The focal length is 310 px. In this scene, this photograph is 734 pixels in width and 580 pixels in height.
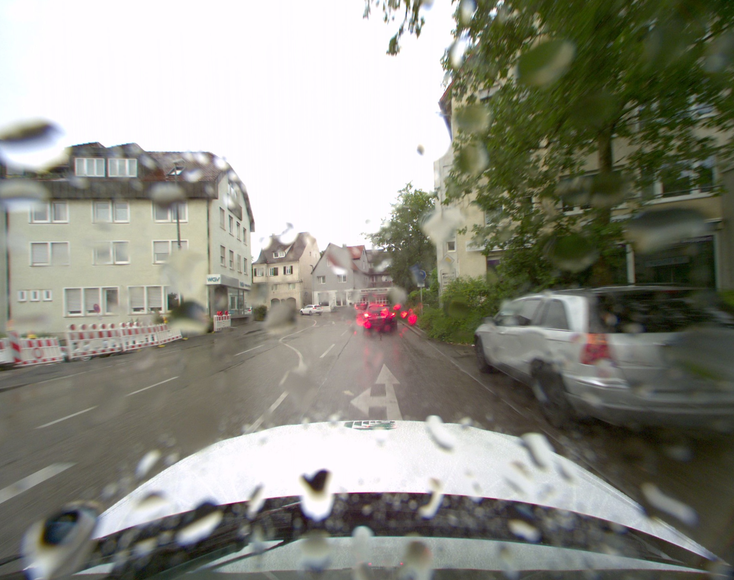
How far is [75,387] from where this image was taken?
34.7 feet

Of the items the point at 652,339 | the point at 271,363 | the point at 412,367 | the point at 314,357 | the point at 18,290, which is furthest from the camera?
the point at 18,290

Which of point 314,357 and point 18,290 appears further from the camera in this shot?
point 18,290

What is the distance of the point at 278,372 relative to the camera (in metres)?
7.12

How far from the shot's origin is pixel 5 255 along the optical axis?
2010 cm

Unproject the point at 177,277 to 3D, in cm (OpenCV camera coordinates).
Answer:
(-1280, -83, 2101)

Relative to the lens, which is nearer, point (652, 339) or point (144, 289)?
point (652, 339)

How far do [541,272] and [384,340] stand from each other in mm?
6188

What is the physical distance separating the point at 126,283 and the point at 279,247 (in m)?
39.9

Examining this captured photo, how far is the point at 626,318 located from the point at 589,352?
48 cm

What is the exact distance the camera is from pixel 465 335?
35.0 feet

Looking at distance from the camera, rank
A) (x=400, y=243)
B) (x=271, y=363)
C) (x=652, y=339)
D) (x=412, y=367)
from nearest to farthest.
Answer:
(x=652, y=339)
(x=412, y=367)
(x=271, y=363)
(x=400, y=243)

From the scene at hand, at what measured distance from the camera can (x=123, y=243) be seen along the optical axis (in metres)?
20.9

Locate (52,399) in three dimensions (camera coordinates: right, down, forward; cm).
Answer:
(-1053, 361, 1026)

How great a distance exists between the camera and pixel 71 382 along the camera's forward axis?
1067 centimetres

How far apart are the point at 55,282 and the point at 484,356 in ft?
87.7

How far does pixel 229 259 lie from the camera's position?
24.5 meters

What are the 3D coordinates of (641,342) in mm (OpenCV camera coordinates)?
(2673, 503, 3059)

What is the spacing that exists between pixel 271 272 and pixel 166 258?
107 feet

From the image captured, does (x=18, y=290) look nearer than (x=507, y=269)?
No

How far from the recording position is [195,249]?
69.7 feet

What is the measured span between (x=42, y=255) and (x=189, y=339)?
13077mm

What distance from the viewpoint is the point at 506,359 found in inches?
203
